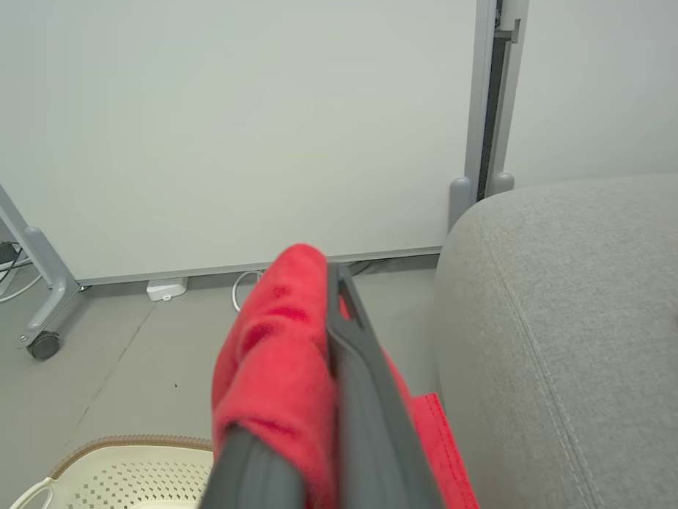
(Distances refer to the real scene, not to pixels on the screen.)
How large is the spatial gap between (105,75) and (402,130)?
52.8 cm

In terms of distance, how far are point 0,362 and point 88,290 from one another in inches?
10.05

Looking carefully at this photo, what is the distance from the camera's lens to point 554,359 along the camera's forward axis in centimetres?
25.1

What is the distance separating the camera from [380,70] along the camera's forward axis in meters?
0.586

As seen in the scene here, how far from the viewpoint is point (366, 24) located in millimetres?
547

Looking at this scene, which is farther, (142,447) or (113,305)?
(113,305)

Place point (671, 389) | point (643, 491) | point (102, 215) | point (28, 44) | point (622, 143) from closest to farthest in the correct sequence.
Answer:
point (643, 491)
point (671, 389)
point (28, 44)
point (622, 143)
point (102, 215)

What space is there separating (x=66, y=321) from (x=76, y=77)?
596 mm

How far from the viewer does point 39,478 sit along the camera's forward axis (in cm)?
54.7

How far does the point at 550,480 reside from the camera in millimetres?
210

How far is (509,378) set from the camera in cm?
27.0

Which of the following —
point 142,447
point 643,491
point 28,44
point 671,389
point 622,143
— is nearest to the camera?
point 643,491

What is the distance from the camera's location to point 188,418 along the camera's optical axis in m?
0.612

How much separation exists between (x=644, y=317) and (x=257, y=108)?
59.9cm

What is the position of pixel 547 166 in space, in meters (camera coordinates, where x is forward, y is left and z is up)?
(0.689, -0.398, 0.168)

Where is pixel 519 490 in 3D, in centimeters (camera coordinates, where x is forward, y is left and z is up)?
(22.8, -11.6, -15.2)

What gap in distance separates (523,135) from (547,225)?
375 mm

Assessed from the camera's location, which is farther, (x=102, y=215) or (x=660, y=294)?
(x=102, y=215)

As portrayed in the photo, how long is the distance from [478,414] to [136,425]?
23.37 inches

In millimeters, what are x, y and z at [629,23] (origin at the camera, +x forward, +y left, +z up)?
(539, -449, 356)

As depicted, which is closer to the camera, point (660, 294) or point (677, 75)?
point (660, 294)

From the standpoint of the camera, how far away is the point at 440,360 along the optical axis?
47.1cm

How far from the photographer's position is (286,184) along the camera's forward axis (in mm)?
710
